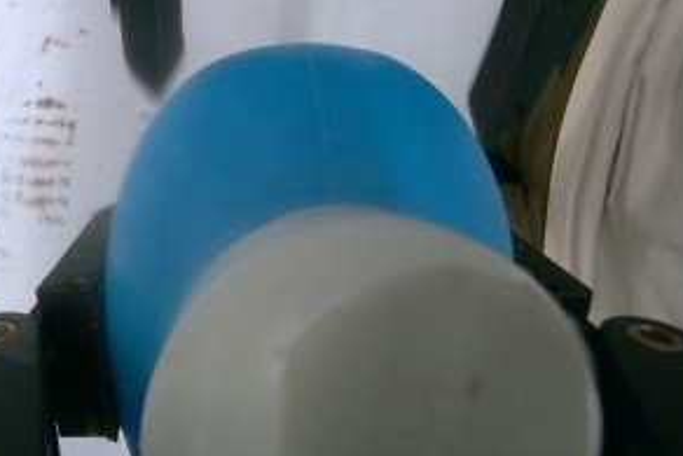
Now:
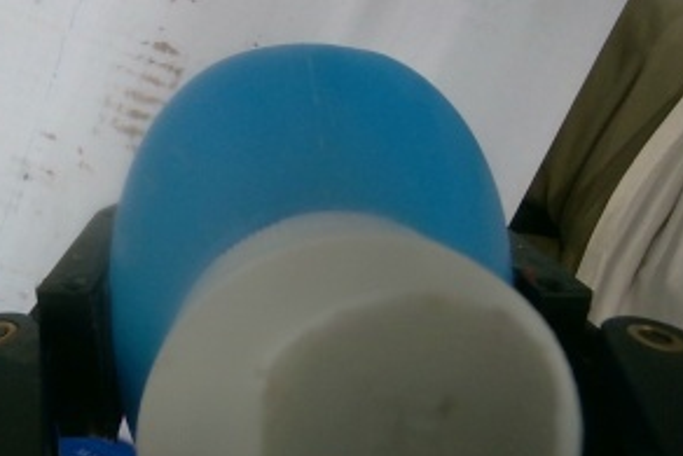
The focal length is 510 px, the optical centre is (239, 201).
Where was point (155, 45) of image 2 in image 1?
[38, 103]
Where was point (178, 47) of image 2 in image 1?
[64, 100]
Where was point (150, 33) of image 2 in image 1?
[29, 92]
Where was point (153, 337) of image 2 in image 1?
on the gripper
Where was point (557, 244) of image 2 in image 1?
[523, 188]
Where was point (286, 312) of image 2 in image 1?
moved
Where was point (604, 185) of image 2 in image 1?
[553, 119]
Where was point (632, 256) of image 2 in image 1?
[599, 185]
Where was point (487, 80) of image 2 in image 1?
[400, 49]
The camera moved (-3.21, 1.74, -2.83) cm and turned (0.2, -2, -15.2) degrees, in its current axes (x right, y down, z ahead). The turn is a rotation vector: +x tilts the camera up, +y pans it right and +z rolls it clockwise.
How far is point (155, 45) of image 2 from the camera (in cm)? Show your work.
Match in image 1: (38, 103)
Lens distortion: small
Corrected for the turn = (38, 103) rotated by (-0.2, 2, 15.2) degrees = (90, 60)
Disparity in x = 90 − 155 = -65 px
Pixels from centre = 90 − 239 = -149 px
Depth = (focal length × move right − pixels from centre × move ahead) ÷ disparity = (510 × (-3.21) − (-149) × (-2.83)) ÷ (-65) = (-1637.1 − 421.67) ÷ (-65) = -2058.77 ÷ (-65) = 31.7 cm
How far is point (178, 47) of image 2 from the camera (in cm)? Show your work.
Match in image 1: (64, 100)
Lens distortion: small
Corrected for the turn = (64, 100) rotated by (-0.2, 2, 15.2) degrees = (115, 63)
Disparity in x = 115 − 178 = -63 px
Pixels from centre = 115 − 239 = -124 px
Depth = (focal length × move right − pixels from centre × move ahead) ÷ disparity = (510 × (-3.21) − (-124) × (-2.83)) ÷ (-63) = (-1637.1 − 350.92) ÷ (-63) = -1988.02 ÷ (-63) = 31.6 cm
